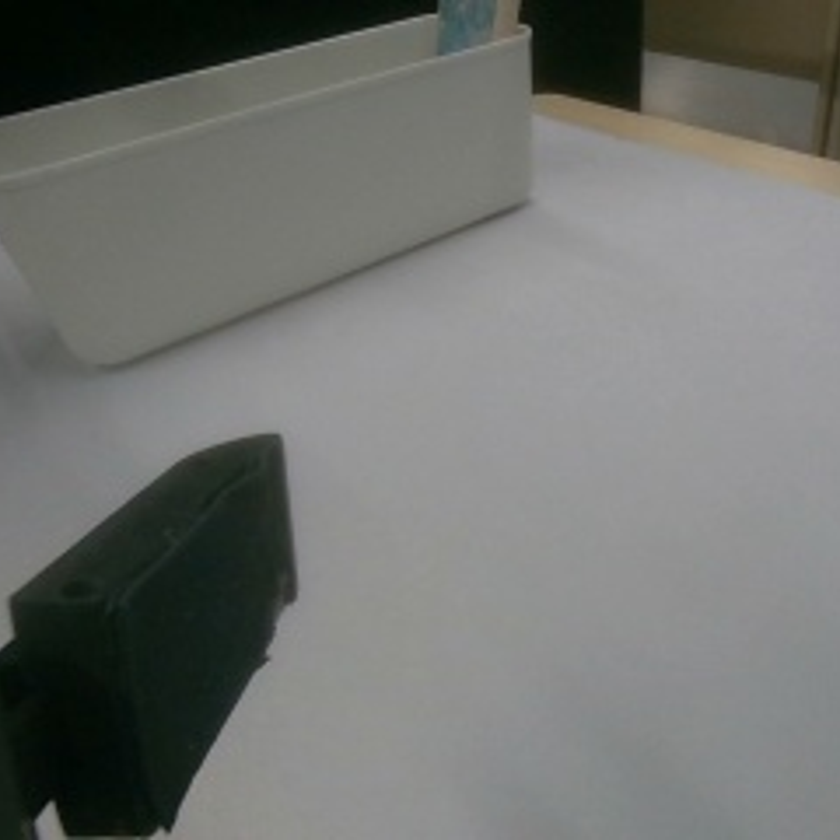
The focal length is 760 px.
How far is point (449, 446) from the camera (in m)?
0.289
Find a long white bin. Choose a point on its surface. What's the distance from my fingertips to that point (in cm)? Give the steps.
Where the fingertips would meet: pixel (597, 464), depth ≈ 11.2 cm
Long white bin: pixel (190, 194), depth ≈ 33.1 cm
Forward = object depth - fingertip depth = 33.1 - 11.2 = 21.9 cm
Right of the fingertips ≈ -16.1 cm
Down from the fingertips ≈ -10.5 cm
Total distance = sqrt(forward^2 + right^2 + down^2) = sqrt(21.9^2 + (-16.1)^2 + (-10.5)^2) = 29.1 cm
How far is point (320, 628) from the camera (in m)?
0.229
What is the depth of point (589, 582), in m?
0.234
